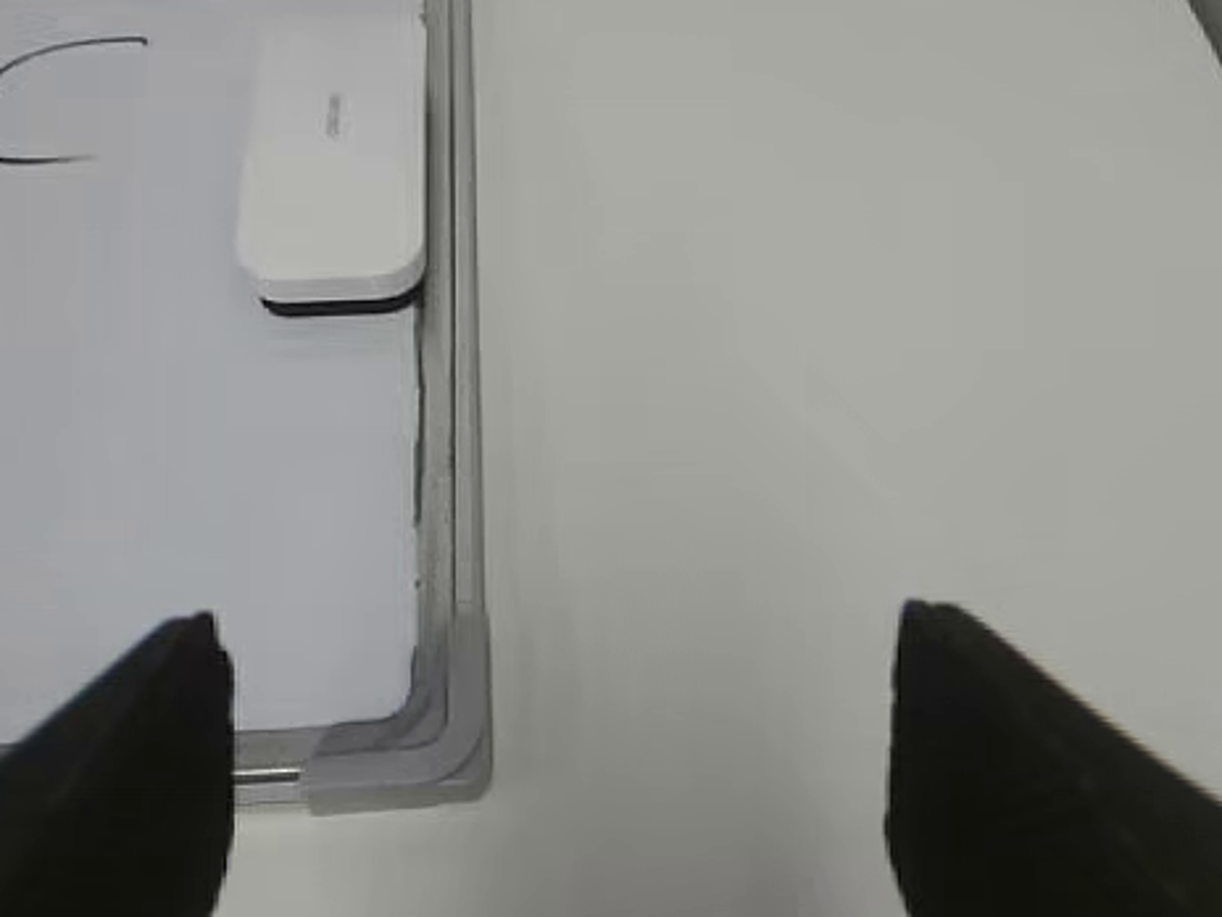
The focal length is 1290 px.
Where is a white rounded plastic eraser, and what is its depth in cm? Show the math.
Pixel: (341, 154)
Edges: (246, 160), (425, 160)
Apparent size = 425 − 246 = 179 px
Real size ≈ 6.0 cm
Distance from the camera = focal length × real size / apparent size = 1290 × 6.0 / 179 = 43.2 cm
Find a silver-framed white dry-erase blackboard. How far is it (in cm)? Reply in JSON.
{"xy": [454, 241], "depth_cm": 44.7}
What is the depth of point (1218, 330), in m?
0.427
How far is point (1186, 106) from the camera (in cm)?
49.3
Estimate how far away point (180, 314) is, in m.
0.427
